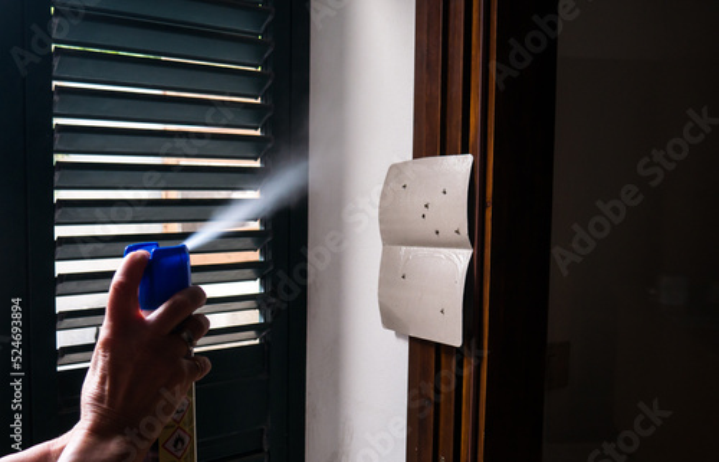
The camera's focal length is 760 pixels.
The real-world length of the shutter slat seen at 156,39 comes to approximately 31.4 centimetres.
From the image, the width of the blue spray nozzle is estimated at 6.5 centimetres.
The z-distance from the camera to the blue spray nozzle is 75.8 centimetres.
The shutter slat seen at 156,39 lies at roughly 110.1 centimetres from the camera.
